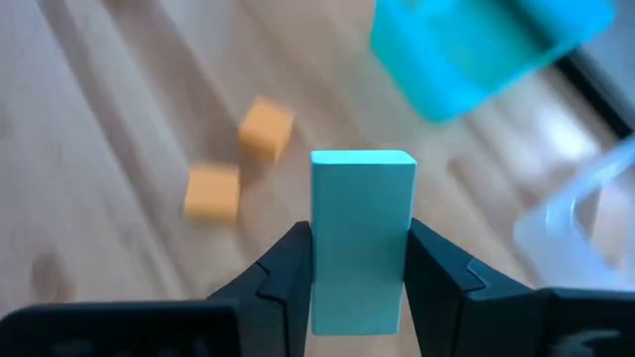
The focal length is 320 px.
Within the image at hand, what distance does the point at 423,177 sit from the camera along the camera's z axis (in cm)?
27.1

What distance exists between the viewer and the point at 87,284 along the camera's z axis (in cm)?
20.4

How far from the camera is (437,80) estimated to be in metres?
0.25

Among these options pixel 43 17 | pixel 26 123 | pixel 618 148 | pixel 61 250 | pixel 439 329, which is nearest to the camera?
pixel 439 329

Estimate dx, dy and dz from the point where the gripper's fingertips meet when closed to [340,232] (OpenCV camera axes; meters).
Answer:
(-0.006, -0.004, -0.016)

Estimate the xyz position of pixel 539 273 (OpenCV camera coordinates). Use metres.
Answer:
(0.179, 0.077, 0.264)

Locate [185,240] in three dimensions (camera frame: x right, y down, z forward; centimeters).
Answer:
(-9.6, 4.2, 22.2)

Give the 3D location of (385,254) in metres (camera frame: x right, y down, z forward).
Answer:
(0.018, 0.022, 0.095)

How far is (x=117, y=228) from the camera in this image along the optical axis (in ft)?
0.71

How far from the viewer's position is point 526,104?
315 mm

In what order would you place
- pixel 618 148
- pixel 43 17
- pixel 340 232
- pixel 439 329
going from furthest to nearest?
pixel 618 148, pixel 43 17, pixel 340 232, pixel 439 329

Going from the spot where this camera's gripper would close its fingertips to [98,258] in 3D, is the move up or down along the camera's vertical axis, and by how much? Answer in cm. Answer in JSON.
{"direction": "down", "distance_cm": 3.3}

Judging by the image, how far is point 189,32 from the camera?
0.901 feet

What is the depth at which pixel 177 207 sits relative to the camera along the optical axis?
0.23m

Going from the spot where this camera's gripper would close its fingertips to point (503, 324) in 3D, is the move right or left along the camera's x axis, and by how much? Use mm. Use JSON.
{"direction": "right", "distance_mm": 18}

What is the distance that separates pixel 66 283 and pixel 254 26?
243 millimetres

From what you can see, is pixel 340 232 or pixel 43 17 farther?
pixel 43 17

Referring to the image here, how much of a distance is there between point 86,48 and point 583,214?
445 millimetres

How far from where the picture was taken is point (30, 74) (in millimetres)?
239

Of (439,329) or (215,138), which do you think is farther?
(215,138)

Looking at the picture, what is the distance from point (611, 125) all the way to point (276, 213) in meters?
0.34

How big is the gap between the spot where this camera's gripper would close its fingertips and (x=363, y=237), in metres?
0.02

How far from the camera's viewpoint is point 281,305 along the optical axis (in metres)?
0.06

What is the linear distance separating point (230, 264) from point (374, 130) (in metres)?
0.16

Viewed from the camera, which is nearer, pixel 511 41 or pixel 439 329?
pixel 439 329

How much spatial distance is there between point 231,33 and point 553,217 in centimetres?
29.3

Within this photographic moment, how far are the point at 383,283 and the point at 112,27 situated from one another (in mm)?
299
